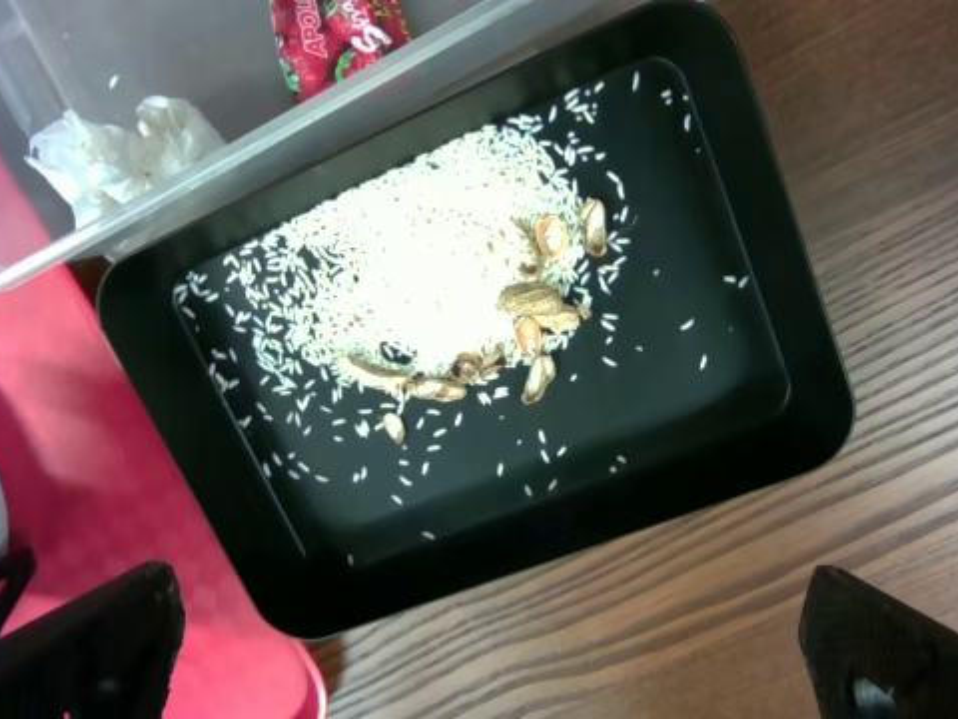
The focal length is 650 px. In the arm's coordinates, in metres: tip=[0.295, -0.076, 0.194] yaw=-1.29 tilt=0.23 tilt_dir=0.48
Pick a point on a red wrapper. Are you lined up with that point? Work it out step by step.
Red wrapper: at (334, 32)
Where the gripper would land: (514, 345)
Error right in the image ≈ -0.073 m
Error up in the image ≈ 0.128 m
Image right, in the arm's axes = (cos(yaw), sin(yaw)) = (cos(-1.29), sin(-1.29)) = (0.277, -0.961)
Image up, in the arm's axes = (-sin(yaw), cos(yaw)) = (0.961, 0.277)
Move = error right × image right + error up × image up = -0.073 × (0.277, -0.961) + 0.128 × (0.961, 0.277) = (0.103, 0.106) m
New position = tip + move = (0.295, -0.076) + (0.103, 0.106) = (0.398, 0.030) m
Length of the move = √(0.103² + 0.106²) = 0.148 m
Lined up (within 0.02 m)? 0.148 ≥ 0.02, so no
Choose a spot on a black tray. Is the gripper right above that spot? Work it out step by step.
Black tray: at (717, 430)
Where the gripper would land: (514, 345)
Error right in the image ≈ 0.093 m
Error up in the image ≈ -0.039 m
Image right, in the arm's axes = (cos(yaw), sin(yaw)) = (cos(-1.29), sin(-1.29)) = (0.277, -0.961)
Image up, in the arm's axes = (-sin(yaw), cos(yaw)) = (0.961, 0.277)
Move = error right × image right + error up × image up = 0.093 × (0.277, -0.961) + (-0.039) × (0.961, 0.277) = (-0.012, -0.100) m
New position = tip + move = (0.295, -0.076) + (-0.012, -0.100) = (0.283, -0.176) m
Length of the move = √((-0.012)² + (-0.100)²) = 0.101 m
Lined up (within 0.02 m)? 0.101 ≥ 0.02, so no
